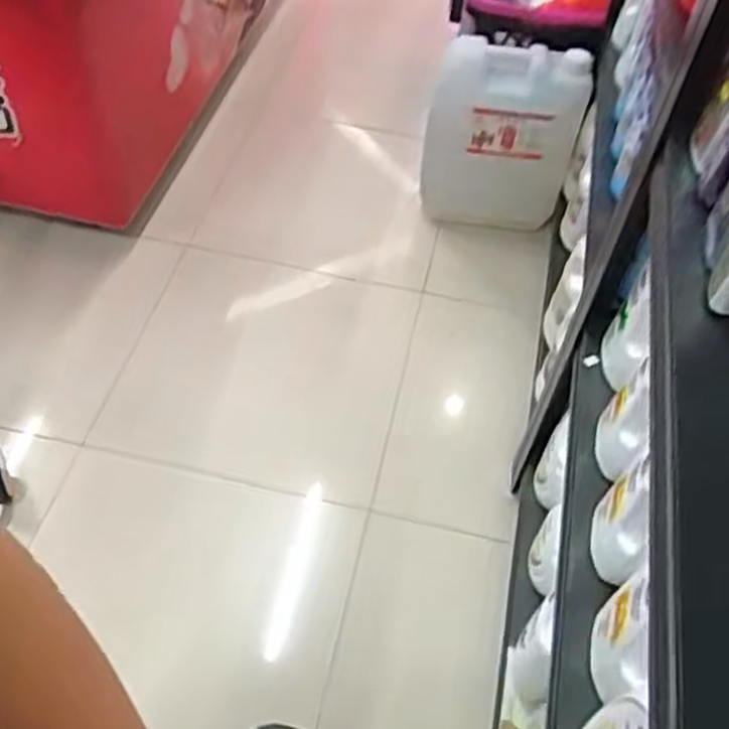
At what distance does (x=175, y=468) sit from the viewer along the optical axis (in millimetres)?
1603

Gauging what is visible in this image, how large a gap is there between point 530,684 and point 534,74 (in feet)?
4.10

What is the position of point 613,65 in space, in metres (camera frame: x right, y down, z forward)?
(0.492, -0.590, 1.537)

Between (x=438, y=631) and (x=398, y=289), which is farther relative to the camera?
(x=398, y=289)

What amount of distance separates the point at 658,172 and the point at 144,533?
4.036 feet

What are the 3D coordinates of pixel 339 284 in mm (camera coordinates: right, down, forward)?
(-64, -206, 2003)

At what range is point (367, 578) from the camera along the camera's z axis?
5.179 ft

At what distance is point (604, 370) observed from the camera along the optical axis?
1146 mm

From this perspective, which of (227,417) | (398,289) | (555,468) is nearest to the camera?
(555,468)

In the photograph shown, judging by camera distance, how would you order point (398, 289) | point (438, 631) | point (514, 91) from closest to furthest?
point (438, 631), point (514, 91), point (398, 289)

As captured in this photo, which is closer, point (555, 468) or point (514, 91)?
point (555, 468)

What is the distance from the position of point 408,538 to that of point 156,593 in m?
0.57

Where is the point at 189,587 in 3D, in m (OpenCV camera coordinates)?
(-0.372, 0.475, 1.656)

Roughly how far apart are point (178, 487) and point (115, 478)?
13.5cm

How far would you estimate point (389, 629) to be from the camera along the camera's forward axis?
5.186 ft

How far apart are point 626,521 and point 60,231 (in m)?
1.69

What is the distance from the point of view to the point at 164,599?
1662 mm

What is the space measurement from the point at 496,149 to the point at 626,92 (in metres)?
0.51

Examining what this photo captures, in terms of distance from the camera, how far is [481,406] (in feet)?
7.10

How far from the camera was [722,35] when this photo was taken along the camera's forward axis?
2.692 feet

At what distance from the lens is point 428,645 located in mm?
1555

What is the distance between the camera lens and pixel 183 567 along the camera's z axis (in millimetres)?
1649

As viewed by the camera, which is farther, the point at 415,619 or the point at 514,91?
the point at 514,91
